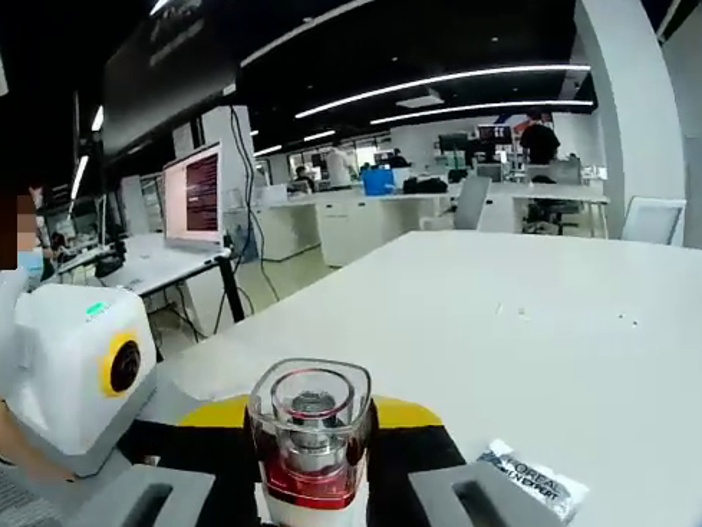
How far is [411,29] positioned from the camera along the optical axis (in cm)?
278.2

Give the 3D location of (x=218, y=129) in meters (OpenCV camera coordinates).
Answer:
(-1.993, -2.099, 4.066)

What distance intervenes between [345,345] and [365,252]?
2.465m

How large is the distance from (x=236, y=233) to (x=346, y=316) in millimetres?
3744

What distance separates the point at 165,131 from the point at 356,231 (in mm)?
2405

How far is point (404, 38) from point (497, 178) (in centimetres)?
210.7

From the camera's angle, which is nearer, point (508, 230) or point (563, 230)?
point (508, 230)

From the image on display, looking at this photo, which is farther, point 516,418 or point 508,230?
point 508,230

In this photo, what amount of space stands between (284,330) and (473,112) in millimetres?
6145

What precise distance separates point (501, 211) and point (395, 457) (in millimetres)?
2363

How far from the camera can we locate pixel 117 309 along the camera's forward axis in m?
0.088

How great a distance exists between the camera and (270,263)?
12.399 feet

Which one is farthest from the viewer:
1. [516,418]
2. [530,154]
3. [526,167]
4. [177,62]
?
[530,154]

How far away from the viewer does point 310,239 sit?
4025mm

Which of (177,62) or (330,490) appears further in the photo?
(177,62)

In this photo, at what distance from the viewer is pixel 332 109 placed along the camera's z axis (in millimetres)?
4962

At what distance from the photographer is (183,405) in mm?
130

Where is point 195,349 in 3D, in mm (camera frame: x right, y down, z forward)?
(-273, 156, 476)

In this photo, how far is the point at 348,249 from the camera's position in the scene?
302.4cm

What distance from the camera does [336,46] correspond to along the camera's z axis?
3.137 meters

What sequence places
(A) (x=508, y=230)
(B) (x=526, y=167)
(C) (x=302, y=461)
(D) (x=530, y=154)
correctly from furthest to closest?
(D) (x=530, y=154)
(B) (x=526, y=167)
(A) (x=508, y=230)
(C) (x=302, y=461)

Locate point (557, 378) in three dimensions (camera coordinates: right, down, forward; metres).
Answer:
(0.259, 0.137, 0.290)

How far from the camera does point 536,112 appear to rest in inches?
181.15
